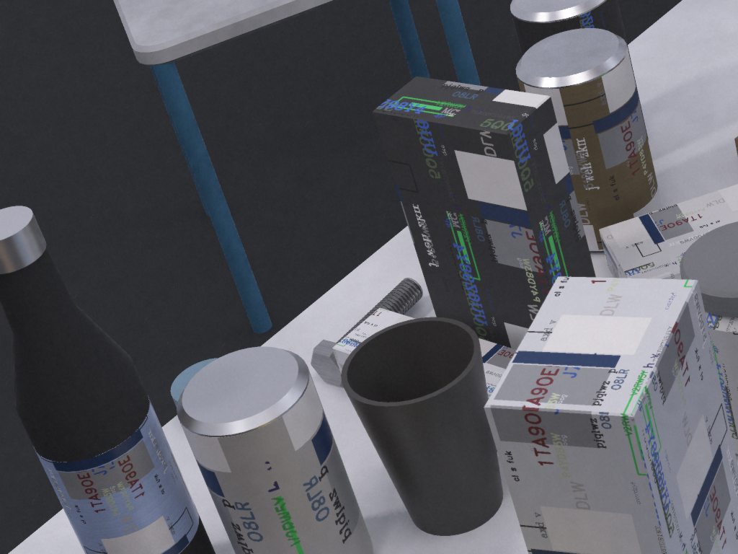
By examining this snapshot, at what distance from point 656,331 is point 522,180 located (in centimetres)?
18.3

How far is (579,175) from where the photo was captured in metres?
1.044

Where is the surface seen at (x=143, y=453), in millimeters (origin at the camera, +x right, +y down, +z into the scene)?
(-108, 85, 855)

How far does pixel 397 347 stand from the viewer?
905 millimetres

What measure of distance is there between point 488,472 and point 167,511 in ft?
0.526

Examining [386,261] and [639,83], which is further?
[639,83]

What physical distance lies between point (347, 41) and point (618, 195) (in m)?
2.234

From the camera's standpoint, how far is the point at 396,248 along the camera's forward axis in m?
1.147

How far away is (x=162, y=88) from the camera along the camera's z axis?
230.7cm

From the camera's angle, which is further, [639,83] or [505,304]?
[639,83]

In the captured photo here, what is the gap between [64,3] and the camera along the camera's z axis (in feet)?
12.472

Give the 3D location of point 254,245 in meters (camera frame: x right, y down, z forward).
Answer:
(-0.174, -0.048, 2.720)

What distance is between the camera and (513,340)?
96.6 cm

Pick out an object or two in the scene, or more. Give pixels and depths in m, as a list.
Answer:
- box [484, 200]: 0.913 m

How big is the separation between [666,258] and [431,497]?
0.216m

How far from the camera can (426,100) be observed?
0.924 m

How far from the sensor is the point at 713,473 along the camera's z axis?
769mm

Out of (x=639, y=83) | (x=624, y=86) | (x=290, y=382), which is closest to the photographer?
(x=290, y=382)
